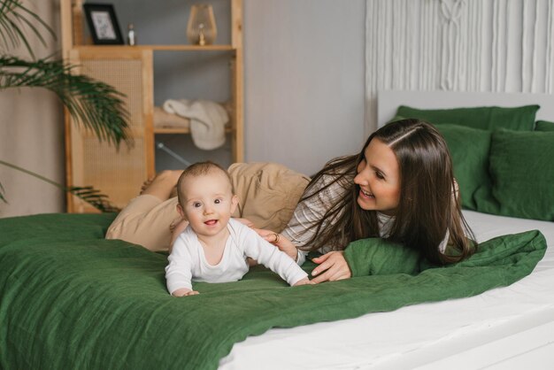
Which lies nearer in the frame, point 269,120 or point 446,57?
point 446,57

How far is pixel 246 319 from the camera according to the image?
4.83 ft

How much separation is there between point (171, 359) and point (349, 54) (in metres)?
3.29

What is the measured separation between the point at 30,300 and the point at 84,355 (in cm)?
37

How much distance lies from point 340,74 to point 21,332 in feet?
9.86

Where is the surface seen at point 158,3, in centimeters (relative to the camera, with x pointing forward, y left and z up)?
(600, 88, 134)

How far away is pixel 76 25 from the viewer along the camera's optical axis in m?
4.92

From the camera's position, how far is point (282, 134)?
513 cm

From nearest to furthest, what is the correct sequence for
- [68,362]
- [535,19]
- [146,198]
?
[68,362] < [146,198] < [535,19]

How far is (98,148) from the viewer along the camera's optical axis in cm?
484

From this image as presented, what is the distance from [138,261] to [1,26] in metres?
2.41

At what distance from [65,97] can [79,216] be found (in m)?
1.44

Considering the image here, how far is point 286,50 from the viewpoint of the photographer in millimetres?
5055

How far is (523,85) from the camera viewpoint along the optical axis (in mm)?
3354

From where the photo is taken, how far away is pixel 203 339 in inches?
55.9

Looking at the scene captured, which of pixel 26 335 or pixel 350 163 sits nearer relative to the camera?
pixel 26 335

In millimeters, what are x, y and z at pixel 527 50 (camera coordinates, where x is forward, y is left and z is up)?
(3322, -1027, 555)

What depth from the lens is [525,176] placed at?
2.87 m

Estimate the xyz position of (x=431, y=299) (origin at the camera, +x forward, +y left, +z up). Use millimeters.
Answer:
(1718, -328, -244)

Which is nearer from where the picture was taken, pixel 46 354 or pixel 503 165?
pixel 46 354

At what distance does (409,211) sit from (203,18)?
324cm

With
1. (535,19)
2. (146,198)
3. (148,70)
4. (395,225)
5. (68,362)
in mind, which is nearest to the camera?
(68,362)

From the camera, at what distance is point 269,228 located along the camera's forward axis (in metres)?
2.55
